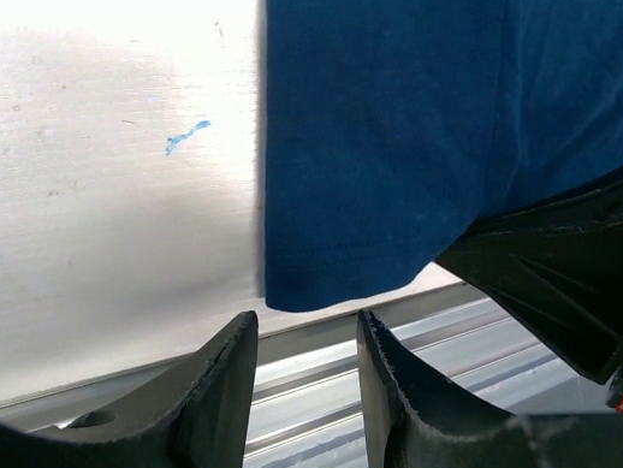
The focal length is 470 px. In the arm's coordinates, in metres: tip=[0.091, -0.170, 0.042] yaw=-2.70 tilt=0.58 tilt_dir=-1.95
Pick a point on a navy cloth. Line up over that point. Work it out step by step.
Navy cloth: at (452, 86)
Where the gripper would land: (274, 273)
Offset right in the picture: about 0.075 m
Offset up in the picture: about 0.062 m
Picture right, in the arm's axes = (cos(yaw), sin(yaw)) = (cos(-2.70), sin(-2.70)) = (-0.904, -0.427)
Picture up, in the arm's axes = (-sin(yaw), cos(yaw)) = (0.427, -0.904)
Move = offset right * picture right + offset up * picture up = 0.075 * (-0.904, -0.427) + 0.062 * (0.427, -0.904) = (-0.041, -0.088) m
Goal = tip + move = (0.091, -0.170) + (-0.041, -0.088) = (0.050, -0.258) m
Distance to move = sqrt((-0.041)^2 + (-0.088)^2) = 0.097 m
Lined up already (within 0.02 m)? 0.097 >= 0.02, so no
